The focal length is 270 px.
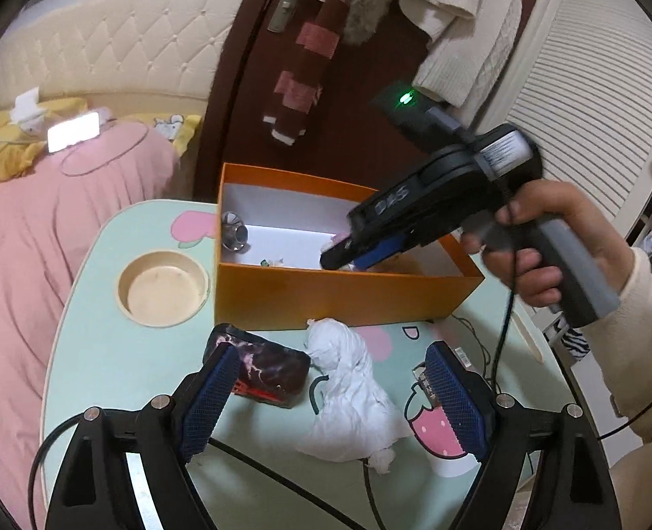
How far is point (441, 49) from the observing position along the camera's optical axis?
1.656 feet

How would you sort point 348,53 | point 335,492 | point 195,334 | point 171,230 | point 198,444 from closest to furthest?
1. point 198,444
2. point 335,492
3. point 195,334
4. point 171,230
5. point 348,53

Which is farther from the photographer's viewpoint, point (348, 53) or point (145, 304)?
point (348, 53)

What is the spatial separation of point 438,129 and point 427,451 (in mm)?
215

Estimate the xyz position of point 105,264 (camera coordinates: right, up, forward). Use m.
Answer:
(-0.183, 0.002, 0.169)

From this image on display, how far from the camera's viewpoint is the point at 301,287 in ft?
0.508

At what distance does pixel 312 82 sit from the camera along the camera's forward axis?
52.7cm

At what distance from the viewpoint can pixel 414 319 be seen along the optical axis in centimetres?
24.4

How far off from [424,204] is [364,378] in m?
0.118

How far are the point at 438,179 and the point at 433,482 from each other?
0.641 feet

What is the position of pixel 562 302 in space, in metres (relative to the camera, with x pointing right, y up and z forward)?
(0.140, -0.021, 0.113)

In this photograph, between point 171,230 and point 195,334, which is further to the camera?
point 171,230

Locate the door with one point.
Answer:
[336,63]

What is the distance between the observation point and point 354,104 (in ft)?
2.131

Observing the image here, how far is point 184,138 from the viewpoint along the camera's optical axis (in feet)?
1.856

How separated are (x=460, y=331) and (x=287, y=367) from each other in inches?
8.54

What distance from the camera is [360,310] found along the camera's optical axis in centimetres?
19.7

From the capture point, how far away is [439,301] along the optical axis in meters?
0.229
